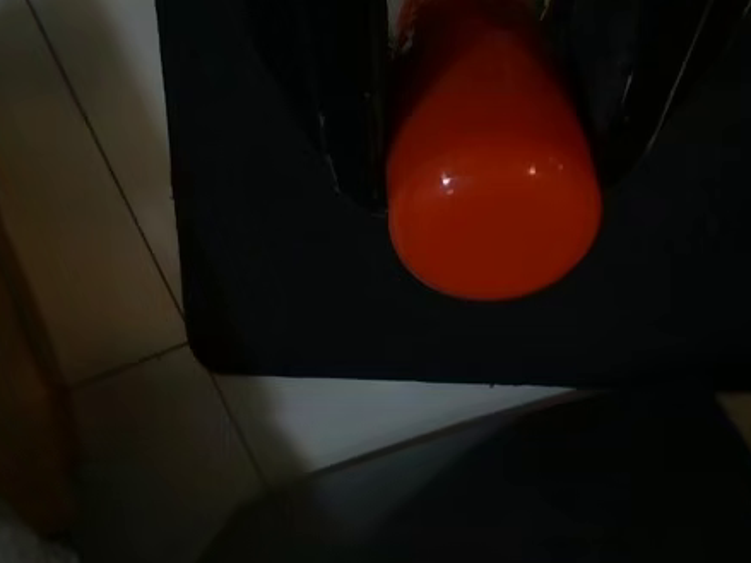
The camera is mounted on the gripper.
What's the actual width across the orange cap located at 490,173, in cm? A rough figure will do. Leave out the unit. 2
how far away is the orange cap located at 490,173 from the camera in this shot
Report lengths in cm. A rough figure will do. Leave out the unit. 7
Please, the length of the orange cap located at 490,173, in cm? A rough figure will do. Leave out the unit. 4
